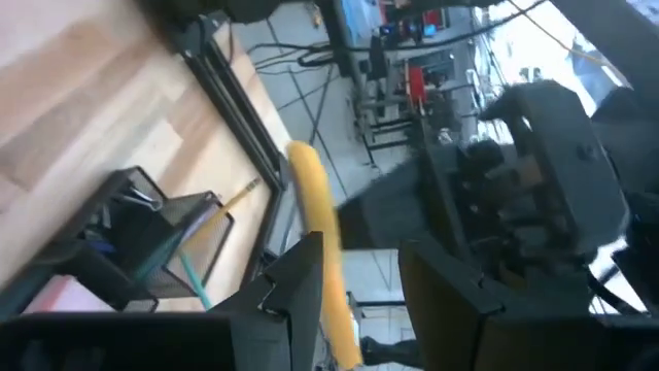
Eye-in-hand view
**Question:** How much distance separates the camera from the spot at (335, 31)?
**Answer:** Around 927 mm.

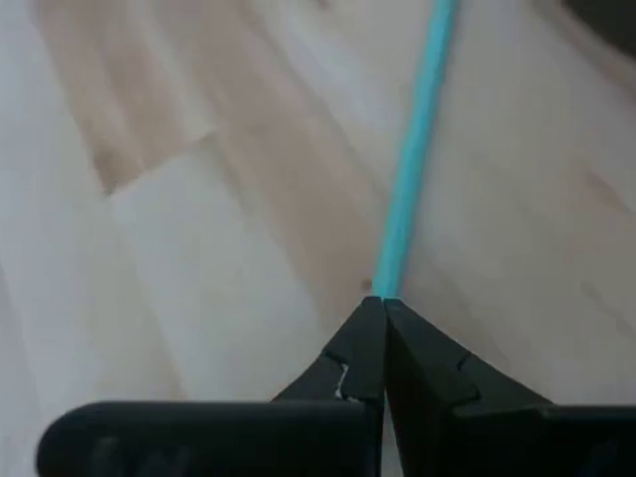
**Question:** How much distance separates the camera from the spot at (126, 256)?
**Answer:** Around 135 mm.

